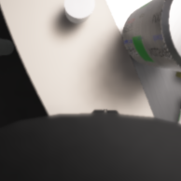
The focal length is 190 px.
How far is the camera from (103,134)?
2.3 cm

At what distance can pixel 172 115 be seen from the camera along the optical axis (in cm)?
24.9

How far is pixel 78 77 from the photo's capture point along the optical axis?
227mm

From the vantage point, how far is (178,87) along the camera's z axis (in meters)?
0.242

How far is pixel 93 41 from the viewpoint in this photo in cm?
22.0

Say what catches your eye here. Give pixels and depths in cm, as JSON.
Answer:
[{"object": "cylinder", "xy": [78, 6], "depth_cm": 17.4}]

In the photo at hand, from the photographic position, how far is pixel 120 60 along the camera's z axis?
22.7 centimetres
